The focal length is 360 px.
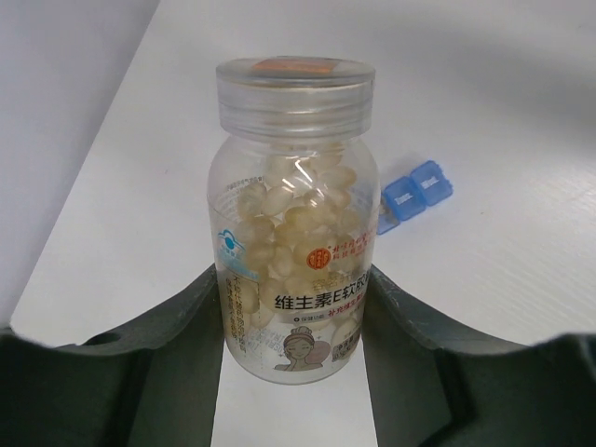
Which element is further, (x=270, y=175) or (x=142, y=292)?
(x=142, y=292)

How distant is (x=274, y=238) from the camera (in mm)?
93

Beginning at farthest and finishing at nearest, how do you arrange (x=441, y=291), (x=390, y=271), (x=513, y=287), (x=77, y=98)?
(x=77, y=98) → (x=390, y=271) → (x=441, y=291) → (x=513, y=287)

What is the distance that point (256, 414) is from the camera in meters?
0.445

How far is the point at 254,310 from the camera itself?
0.345ft

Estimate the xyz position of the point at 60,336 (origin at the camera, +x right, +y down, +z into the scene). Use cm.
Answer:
(-40.8, 19.3, 61.9)

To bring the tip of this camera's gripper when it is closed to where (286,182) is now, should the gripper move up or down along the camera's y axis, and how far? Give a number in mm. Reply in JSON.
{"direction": "up", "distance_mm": 28}

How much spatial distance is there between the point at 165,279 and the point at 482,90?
46.0 centimetres

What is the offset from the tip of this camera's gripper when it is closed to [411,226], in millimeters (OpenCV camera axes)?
(117, -15, 224)

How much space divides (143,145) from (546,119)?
517mm

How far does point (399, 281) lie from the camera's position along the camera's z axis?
37.6cm

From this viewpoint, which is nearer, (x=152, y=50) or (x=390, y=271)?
(x=390, y=271)

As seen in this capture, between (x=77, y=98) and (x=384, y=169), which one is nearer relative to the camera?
(x=384, y=169)

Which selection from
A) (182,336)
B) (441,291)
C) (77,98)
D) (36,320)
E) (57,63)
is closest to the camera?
(182,336)

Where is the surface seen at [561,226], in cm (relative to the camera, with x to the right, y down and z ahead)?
(23.1, 0.2, 31.7)

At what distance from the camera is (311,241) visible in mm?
93

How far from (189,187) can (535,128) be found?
0.414m

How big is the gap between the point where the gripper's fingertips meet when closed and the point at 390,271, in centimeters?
25.3

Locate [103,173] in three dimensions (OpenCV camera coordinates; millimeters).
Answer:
(-319, -82, 593)

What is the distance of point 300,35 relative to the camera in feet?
1.456

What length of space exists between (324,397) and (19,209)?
0.558m

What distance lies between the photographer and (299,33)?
445 millimetres

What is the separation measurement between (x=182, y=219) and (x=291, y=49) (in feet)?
0.881

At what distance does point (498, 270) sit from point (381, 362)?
28.4cm

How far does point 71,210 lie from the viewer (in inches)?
24.54

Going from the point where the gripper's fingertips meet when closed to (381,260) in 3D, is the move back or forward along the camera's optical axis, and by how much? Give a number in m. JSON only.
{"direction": "forward", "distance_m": 0.237}

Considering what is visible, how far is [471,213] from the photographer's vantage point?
0.349 metres
